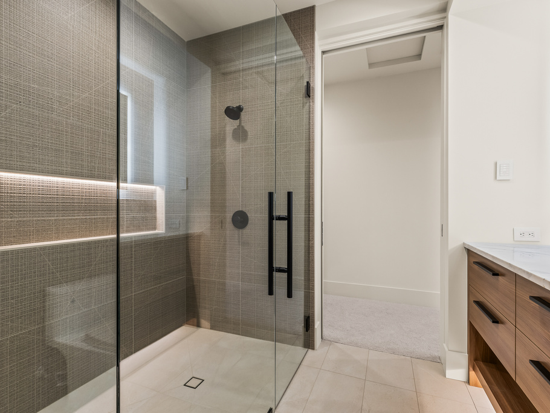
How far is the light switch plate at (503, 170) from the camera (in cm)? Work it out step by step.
Endpoints: (503, 160), (503, 180)
Physical span ≈ 12.3 cm
Span in the image = 180 − 160 = 20 px
Focal length ≈ 280 px
Depth = focal length × physical span / span in the image = 280 × 12.3 / 20 = 172.2 cm
